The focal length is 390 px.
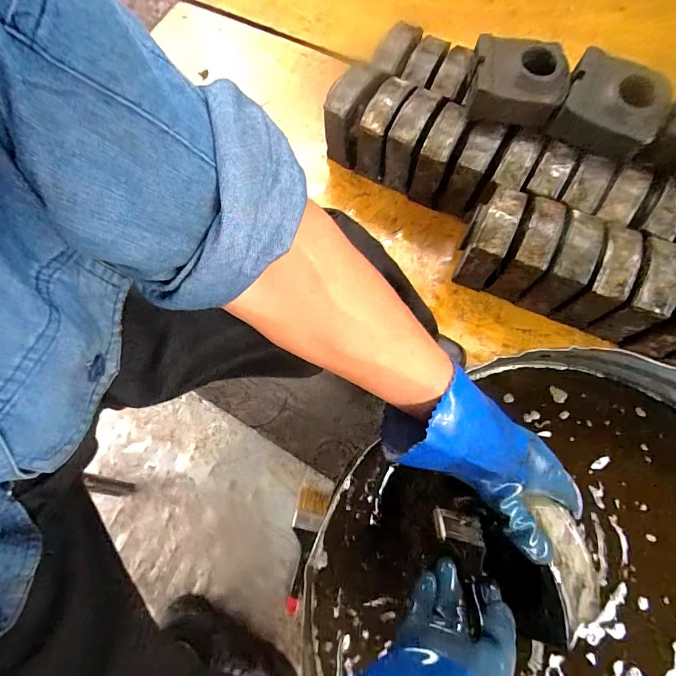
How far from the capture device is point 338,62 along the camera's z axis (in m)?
1.13

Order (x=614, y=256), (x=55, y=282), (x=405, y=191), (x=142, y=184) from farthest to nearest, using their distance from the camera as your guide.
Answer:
(x=405, y=191) > (x=614, y=256) > (x=55, y=282) > (x=142, y=184)

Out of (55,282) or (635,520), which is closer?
(55,282)

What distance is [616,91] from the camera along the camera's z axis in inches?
29.90

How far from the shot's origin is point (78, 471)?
17.33 inches

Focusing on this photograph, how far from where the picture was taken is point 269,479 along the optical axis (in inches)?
29.93

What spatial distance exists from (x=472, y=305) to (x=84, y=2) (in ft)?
2.87

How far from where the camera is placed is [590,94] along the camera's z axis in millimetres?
771

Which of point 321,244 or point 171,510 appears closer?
point 321,244

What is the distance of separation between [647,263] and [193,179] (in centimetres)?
85.4

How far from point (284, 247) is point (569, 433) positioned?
0.46 m

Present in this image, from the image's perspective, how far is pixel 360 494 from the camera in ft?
1.57

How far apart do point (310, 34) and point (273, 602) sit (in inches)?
60.76

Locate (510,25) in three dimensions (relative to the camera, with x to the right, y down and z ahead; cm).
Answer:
(54.1, -98.0, 121.2)

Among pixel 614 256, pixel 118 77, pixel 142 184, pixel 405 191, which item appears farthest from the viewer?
pixel 405 191

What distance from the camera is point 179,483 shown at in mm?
776

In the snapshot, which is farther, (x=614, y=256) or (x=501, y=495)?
(x=614, y=256)

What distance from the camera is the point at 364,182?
3.367 ft

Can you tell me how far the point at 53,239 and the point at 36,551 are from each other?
0.957 ft

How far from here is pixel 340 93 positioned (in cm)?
85.7

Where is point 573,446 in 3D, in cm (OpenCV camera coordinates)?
(29.6, 13.7, 48.7)

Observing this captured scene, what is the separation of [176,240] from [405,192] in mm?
896

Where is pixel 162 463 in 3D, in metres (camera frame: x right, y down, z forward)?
(-0.358, 0.258, 0.791)
